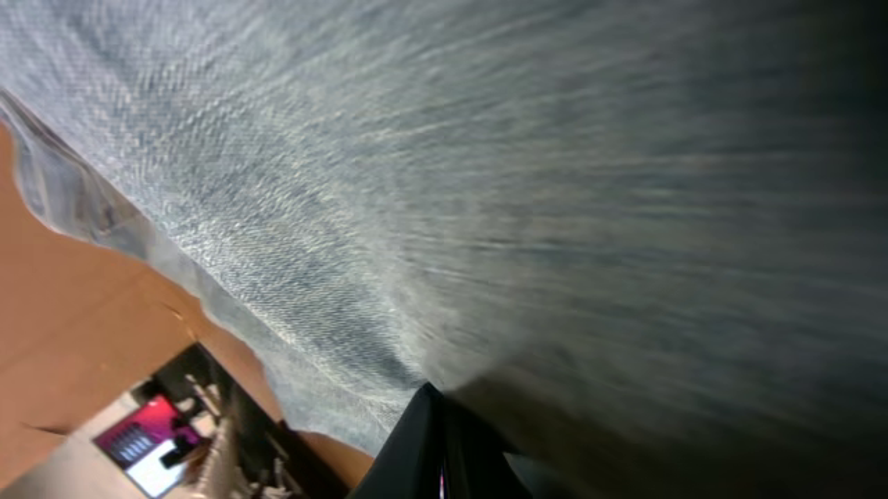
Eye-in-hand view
To center the denim near column 525, row 203 on the tool axis, the gripper moves 0.011 meters to the right and 0.052 meters up.
From where the picture was taken, the denim near column 525, row 203 is about 0.059 meters away.
